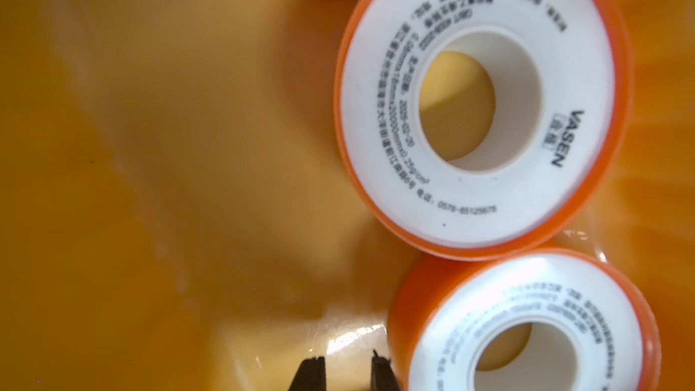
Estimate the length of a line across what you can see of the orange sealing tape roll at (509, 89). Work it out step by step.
True size ≈ 7.0 cm
Edge pixels: (334, 89), (630, 89)
Size in pixels = 630 - 334 = 296 px
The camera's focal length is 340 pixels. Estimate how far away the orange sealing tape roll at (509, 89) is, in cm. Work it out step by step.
Distance from the camera = focal length * true size / size in pixels = 340 * 7.0 / 296 = 8.0 cm
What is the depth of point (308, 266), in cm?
10.7
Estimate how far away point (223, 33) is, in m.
0.094
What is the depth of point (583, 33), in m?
0.077
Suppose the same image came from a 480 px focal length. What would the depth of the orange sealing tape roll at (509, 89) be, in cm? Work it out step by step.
Distance from the camera = focal length * true size / size in pixels = 480 * 7.0 / 296 = 11.4 cm
